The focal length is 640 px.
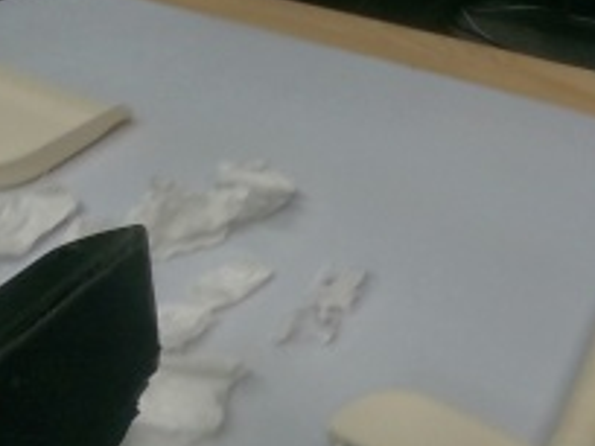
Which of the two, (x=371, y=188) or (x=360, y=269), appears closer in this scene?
(x=360, y=269)

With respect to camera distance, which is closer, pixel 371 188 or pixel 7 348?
pixel 7 348

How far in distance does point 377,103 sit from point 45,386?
385 mm

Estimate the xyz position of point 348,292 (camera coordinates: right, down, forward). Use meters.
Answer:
(0.025, 0.034, 0.305)

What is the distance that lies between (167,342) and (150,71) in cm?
27.0

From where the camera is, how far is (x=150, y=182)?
1.276ft

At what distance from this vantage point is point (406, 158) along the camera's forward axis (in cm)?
38.1

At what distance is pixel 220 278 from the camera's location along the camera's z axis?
1.053ft

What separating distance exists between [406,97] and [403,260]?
6.25 inches

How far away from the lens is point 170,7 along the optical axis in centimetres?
58.9

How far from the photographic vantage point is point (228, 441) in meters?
0.254

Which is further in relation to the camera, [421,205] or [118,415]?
[421,205]

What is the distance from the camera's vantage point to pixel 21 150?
0.430m

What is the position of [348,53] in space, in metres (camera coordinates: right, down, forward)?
(0.041, -0.131, 0.489)

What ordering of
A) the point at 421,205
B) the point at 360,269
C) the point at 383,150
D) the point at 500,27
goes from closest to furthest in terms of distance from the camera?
the point at 360,269 → the point at 421,205 → the point at 383,150 → the point at 500,27

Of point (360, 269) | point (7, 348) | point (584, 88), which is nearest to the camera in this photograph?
point (7, 348)

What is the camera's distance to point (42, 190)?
0.395 metres

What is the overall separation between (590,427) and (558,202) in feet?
0.467

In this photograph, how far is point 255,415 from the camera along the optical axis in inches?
10.30

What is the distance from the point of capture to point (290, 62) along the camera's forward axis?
0.487 m

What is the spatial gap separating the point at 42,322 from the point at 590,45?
1.991 meters

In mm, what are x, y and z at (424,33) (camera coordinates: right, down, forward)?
(113, -168, 549)

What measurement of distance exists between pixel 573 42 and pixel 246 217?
5.775 feet
